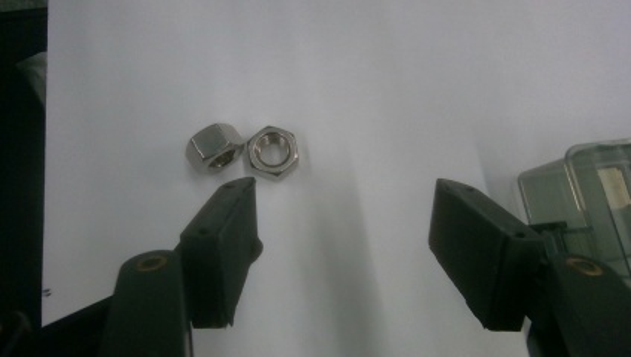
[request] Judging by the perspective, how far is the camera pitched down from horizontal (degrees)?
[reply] 77°
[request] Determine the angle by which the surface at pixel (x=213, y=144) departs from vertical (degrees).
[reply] 86°
